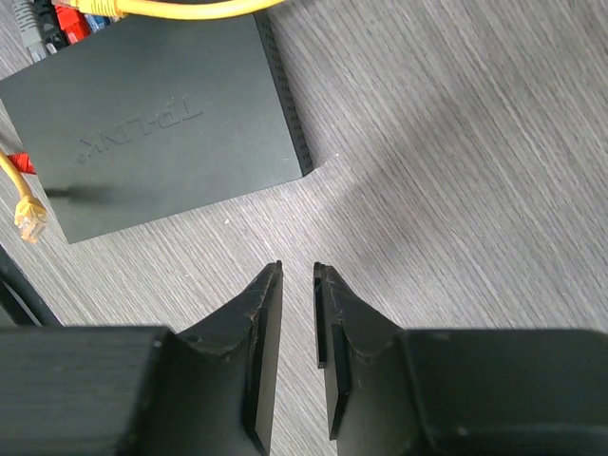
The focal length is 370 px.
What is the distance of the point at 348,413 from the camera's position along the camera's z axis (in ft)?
0.20

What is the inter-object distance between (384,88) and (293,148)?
56mm

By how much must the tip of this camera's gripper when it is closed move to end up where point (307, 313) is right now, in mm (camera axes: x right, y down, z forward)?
(4, 35, 81)

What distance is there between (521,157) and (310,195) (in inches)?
4.22

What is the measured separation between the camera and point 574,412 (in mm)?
30

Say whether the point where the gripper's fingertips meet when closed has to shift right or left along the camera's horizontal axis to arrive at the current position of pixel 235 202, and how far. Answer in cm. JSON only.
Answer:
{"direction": "left", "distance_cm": 3.9}

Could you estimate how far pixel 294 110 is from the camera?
0.631 ft

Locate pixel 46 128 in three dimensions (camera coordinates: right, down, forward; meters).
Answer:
(-0.146, -0.056, 0.207)

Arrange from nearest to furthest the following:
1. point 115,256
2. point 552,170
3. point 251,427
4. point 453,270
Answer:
1. point 251,427
2. point 552,170
3. point 453,270
4. point 115,256

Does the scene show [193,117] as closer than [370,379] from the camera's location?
No

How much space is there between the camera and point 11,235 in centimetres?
27.2

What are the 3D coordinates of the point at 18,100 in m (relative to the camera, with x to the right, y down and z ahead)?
(-0.161, -0.071, 0.206)

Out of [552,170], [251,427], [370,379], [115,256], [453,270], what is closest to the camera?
[370,379]

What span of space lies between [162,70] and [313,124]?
8.0 centimetres

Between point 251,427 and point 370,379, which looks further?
point 251,427

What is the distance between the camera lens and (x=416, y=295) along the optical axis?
0.21 metres

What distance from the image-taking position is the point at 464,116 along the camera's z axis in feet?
0.59

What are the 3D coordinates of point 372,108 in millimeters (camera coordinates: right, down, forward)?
(34, -60, 189)

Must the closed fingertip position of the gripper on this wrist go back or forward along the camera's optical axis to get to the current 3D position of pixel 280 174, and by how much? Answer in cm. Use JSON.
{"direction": "forward", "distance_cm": 3.3}

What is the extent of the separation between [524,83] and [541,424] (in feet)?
0.60

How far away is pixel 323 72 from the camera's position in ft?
0.62

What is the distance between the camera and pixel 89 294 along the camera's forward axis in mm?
269

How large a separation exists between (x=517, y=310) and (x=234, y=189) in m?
0.16

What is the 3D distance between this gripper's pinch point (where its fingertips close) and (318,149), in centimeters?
8.0

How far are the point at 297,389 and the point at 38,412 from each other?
0.778ft

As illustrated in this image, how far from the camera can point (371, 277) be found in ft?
0.70
